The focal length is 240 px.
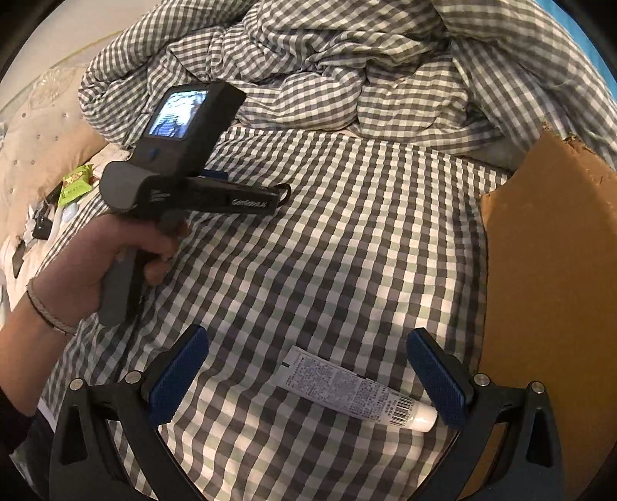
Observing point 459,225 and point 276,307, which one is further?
point 459,225

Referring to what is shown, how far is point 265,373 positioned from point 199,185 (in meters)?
0.141

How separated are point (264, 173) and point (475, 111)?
1.036 feet

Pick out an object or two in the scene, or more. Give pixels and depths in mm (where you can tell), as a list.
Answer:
- cardboard box (555, 270)
- white tube (359, 389): 145 mm

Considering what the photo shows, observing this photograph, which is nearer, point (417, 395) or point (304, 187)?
point (417, 395)

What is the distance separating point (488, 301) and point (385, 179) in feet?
0.641

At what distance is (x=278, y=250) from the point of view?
225 millimetres

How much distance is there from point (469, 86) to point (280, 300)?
34.5 centimetres

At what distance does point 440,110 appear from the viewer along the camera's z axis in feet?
0.810

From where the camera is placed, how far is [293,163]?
0.307m

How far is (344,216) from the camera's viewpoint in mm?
245

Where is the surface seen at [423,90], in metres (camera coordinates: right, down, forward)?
(0.163, -0.238, 0.245)

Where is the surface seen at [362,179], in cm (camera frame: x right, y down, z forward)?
(6.6, -9.7, 27.6)

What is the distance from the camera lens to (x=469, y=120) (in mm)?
240

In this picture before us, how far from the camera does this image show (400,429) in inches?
4.83

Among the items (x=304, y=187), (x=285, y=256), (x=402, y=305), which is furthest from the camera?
(x=304, y=187)

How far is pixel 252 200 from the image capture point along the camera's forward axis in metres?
0.190

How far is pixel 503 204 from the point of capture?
0.136m
